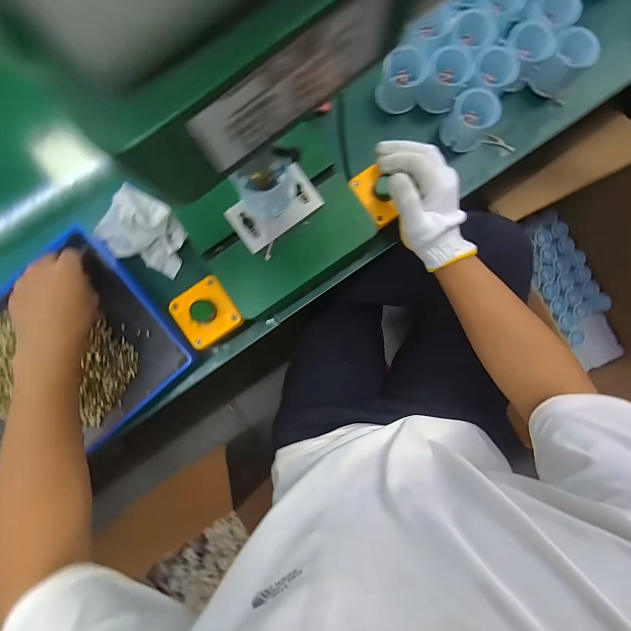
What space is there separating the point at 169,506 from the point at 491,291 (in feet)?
3.109

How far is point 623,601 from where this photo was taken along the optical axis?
176mm

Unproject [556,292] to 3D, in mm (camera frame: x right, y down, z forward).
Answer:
(832, -79, 1105)

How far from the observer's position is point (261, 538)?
33.5 cm

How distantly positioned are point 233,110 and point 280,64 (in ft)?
0.064

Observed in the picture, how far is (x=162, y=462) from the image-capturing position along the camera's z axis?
1.104m

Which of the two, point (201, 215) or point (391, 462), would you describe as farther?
point (391, 462)

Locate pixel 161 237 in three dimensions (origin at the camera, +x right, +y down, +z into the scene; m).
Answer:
(-0.210, -0.106, 0.436)

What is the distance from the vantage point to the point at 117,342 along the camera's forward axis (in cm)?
42.9

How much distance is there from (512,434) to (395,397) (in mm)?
181

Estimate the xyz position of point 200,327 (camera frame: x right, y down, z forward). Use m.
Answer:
(-0.137, 0.014, 0.380)

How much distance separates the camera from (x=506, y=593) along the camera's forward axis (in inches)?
8.07

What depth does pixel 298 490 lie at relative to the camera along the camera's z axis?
411 mm

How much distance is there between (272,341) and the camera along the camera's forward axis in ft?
4.164

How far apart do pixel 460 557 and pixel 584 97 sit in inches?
23.35

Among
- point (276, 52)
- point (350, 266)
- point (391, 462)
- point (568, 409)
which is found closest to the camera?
point (276, 52)

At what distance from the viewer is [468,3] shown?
0.419 metres

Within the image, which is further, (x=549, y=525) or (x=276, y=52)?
(x=549, y=525)

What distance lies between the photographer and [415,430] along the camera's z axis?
46.2 centimetres

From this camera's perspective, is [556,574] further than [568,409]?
No

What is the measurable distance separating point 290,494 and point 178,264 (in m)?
0.340

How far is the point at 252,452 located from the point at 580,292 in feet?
3.916

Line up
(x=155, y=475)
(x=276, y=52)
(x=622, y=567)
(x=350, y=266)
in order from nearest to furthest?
1. (x=276, y=52)
2. (x=622, y=567)
3. (x=350, y=266)
4. (x=155, y=475)
